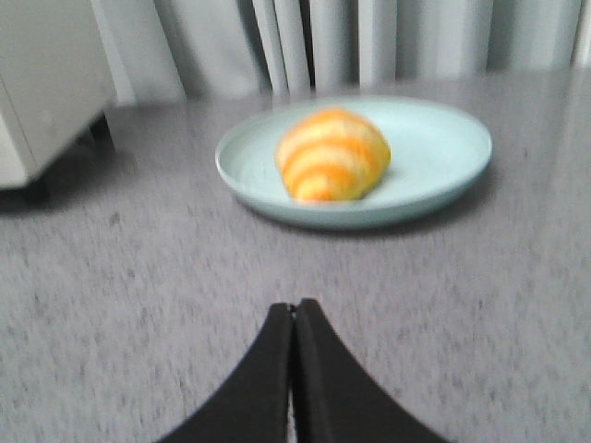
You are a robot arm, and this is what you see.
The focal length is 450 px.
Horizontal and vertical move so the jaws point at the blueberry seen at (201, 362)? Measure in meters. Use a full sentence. I'd need a view that shows the blueberry, and this one doesn't.
Where in the image do you see a pale blue plate, and how far from the camera (in meters)? (442, 138), 0.366 meters
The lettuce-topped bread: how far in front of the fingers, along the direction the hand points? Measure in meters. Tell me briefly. This photo doesn't show any lettuce-topped bread.
